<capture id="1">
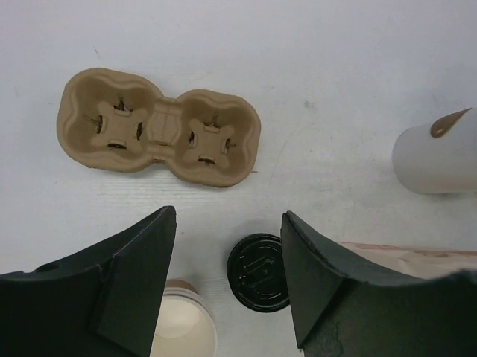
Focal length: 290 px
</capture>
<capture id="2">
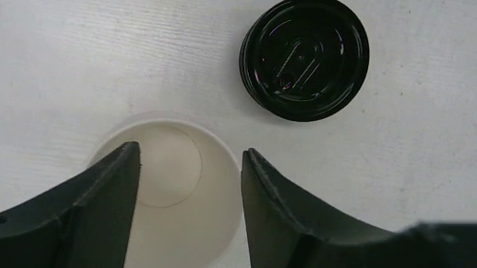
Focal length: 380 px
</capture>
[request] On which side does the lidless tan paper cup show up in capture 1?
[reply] right
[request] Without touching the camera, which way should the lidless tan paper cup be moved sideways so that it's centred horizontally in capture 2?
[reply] right
